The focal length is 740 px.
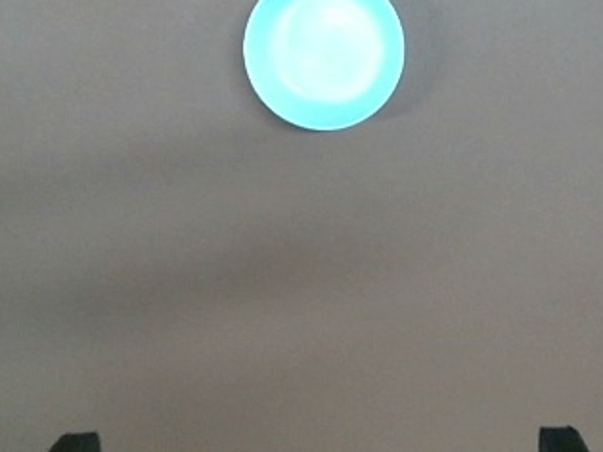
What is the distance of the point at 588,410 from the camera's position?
0.652 meters

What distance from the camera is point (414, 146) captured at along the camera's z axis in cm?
60.0

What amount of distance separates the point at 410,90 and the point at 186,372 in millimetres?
315

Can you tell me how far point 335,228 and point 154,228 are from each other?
0.153 meters

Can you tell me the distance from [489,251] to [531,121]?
0.379 ft

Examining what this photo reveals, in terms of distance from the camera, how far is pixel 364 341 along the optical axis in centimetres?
65.2

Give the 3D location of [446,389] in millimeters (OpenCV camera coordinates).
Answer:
(130, 144, 658)

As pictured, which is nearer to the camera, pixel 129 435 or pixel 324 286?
pixel 324 286

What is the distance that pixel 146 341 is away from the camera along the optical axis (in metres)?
0.670

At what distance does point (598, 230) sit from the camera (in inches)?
23.84

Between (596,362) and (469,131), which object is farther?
(596,362)

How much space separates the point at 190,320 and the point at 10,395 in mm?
180

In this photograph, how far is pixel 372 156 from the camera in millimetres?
606

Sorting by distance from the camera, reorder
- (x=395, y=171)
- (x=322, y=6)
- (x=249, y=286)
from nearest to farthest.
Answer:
(x=322, y=6)
(x=395, y=171)
(x=249, y=286)

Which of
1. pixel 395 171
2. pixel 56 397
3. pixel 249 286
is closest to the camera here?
pixel 395 171

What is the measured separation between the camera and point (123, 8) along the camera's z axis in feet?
1.937

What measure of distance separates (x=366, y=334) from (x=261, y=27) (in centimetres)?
27.5

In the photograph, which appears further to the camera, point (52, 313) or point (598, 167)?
point (52, 313)

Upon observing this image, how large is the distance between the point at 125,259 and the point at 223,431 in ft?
0.589

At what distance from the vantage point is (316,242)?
2.070ft

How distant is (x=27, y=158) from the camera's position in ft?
2.076

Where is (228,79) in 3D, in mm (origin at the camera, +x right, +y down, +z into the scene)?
(-58, -119, 599)

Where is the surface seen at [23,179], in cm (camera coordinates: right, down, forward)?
(-23.0, -4.0, 63.8)
